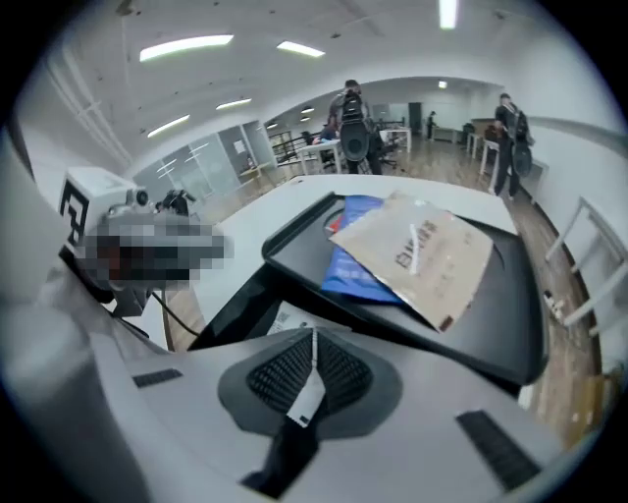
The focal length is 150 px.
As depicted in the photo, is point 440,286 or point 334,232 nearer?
point 440,286

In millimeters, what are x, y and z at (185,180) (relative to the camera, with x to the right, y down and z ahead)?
(-4018, -2326, 3438)

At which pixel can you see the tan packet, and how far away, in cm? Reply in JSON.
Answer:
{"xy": [422, 251], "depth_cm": 8.4}

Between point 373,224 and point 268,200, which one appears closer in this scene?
point 373,224

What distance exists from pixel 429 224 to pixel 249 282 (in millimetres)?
169

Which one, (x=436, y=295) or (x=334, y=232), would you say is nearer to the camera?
(x=436, y=295)

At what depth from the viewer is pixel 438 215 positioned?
9.4 centimetres

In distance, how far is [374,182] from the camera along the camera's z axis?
1.337 ft

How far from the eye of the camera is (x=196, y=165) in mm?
3547

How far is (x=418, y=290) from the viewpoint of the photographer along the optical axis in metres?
0.075

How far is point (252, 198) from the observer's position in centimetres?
340.3

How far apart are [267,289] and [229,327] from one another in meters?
0.061

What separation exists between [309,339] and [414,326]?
6.9cm

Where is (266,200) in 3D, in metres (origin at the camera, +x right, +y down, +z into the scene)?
(-0.185, -0.205, 0.525)

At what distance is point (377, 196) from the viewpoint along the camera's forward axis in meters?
0.336

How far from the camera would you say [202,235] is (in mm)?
127

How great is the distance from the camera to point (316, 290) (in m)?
0.111

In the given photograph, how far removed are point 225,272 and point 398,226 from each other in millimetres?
303
